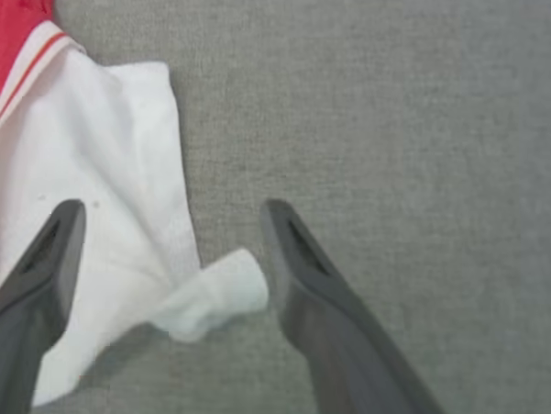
**Question:** Estimate depth: the spot at pixel [254, 66]. Answer in centimeters.
**Answer:** The depth is 18.1 centimetres.

**Question:** Give me the range from the camera to the spot at pixel [539, 79]. Answer in centimeters.
**Answer:** Roughly 18.6 centimetres from the viewpoint.

**Question:** i need the depth for the spot at pixel [78, 367]
Answer in centimeters.
**Answer:** Somewhere near 14.1 centimetres.

**Question:** From the camera, how far is the spot at pixel [511, 299] in centimeters?
**Answer:** Estimated at 16.1 centimetres.

